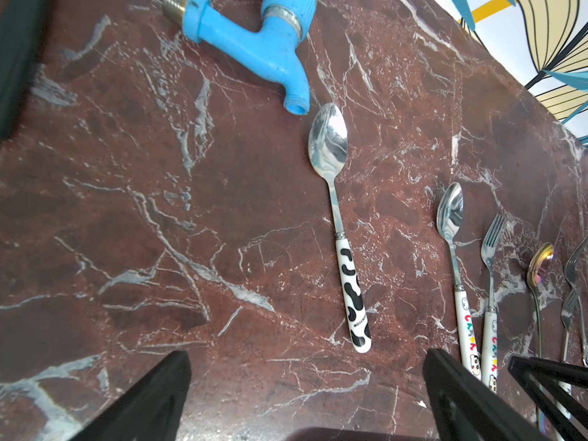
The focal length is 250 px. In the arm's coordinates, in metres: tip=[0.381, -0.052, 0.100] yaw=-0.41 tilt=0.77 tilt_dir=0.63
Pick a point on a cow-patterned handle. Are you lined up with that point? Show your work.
Cow-patterned handle: pixel (357, 320)
Going straight down, the gripper lands at: (252, 318)
Gap right in the picture ≈ 0.076 m
Gap up in the picture ≈ -0.005 m
Picture right, in the arm's axes = (cos(yaw), sin(yaw)) = (cos(-0.41), sin(-0.41)) = (0.917, -0.399)
Picture up, in the arm's axes = (-sin(yaw), cos(yaw)) = (0.399, 0.917)
Move = gap right × picture right + gap up × picture up = 0.076 × (0.917, -0.399) + (-0.005) × (0.399, 0.917) = (0.068, -0.035) m
Target = tip + move = (0.381, -0.052) + (0.068, -0.035) = (0.449, -0.087) m
Length of the move = √(0.068² + (-0.035)²) = 0.076 m
Lined up (within 0.02 m)? 0.076 ≥ 0.02, so no
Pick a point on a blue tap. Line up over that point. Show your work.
Blue tap: pixel (264, 49)
Going straight down, the gripper lands at: (252, 318)
Gap right in the picture ≈ -0.005 m (measured in the arm's xy plane; from this camera angle, the point appears right of the landing spot)
Gap up in the picture ≈ 0.174 m
Picture right, in the arm's axes = (cos(yaw), sin(yaw)) = (cos(-0.41), sin(-0.41)) = (0.917, -0.399)
Picture up, in the arm's axes = (-sin(yaw), cos(yaw)) = (0.399, 0.917)
Move = gap right × picture right + gap up × picture up = -0.005 × (0.917, -0.399) + 0.174 × (0.399, 0.917) = (0.065, 0.162) m
Target = tip + move = (0.381, -0.052) + (0.065, 0.162) = (0.446, 0.110) m
Length of the move = √(0.065² + 0.162²) = 0.175 m
Lined up already (within 0.02 m)? 0.175 ≥ 0.02, so no
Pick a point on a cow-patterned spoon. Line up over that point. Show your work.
Cow-patterned spoon: pixel (327, 146)
Going straight down, the gripper lands at: (252, 318)
Gap right in the picture ≈ 0.049 m
Gap up in the picture ≈ 0.118 m
Picture right, in the arm's axes = (cos(yaw), sin(yaw)) = (cos(-0.41), sin(-0.41)) = (0.917, -0.399)
Picture up, in the arm's axes = (-sin(yaw), cos(yaw)) = (0.399, 0.917)
Move = gap right × picture right + gap up × picture up = 0.049 × (0.917, -0.399) + 0.118 × (0.399, 0.917) = (0.092, 0.089) m
Target = tip + move = (0.381, -0.052) + (0.092, 0.089) = (0.473, 0.037) m
Length of the move = √(0.092² + 0.089²) = 0.128 m
Lined up already (within 0.02 m)? 0.128 ≥ 0.02, so no
